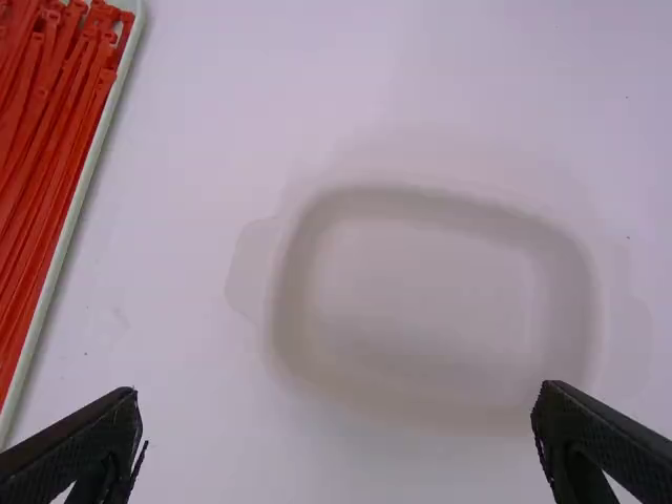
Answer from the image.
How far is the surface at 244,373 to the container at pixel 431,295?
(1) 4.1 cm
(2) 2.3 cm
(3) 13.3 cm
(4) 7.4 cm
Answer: 3
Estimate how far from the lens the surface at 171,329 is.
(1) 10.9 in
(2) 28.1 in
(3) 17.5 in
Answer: 1
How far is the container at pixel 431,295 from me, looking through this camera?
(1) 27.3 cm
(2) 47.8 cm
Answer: 1
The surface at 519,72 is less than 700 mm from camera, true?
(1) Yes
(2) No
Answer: 1
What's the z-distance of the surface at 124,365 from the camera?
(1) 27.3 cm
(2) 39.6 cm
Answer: 1
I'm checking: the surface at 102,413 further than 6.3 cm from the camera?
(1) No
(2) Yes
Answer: 2
